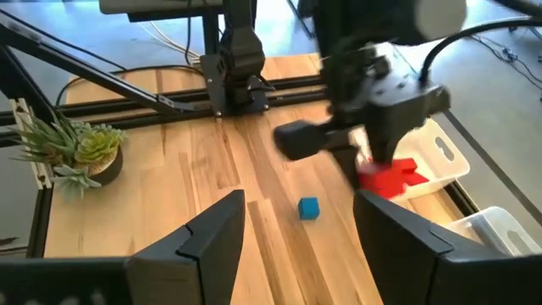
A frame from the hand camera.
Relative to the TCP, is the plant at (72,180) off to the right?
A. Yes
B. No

B.

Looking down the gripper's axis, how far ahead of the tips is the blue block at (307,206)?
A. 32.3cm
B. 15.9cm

A.

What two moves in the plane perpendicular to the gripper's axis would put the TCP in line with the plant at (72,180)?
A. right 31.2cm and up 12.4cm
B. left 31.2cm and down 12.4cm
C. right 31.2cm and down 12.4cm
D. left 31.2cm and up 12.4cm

B.

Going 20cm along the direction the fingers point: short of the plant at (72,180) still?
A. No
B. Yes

B.

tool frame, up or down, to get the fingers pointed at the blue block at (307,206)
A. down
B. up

A.

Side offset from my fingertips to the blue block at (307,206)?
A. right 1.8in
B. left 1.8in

A.

